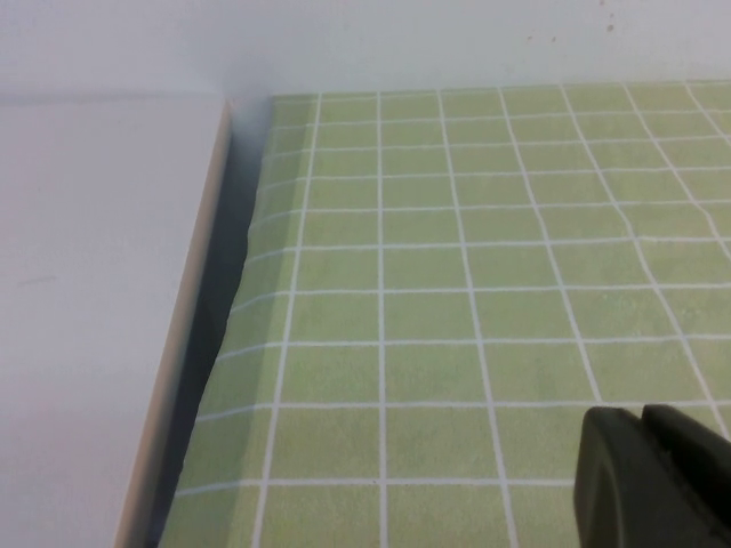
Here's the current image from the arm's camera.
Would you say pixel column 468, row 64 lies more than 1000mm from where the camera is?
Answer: No
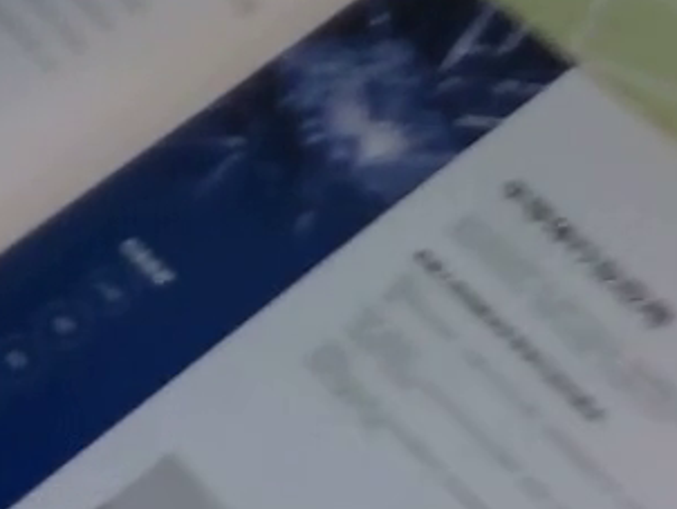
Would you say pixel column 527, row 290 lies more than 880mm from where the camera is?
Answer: No
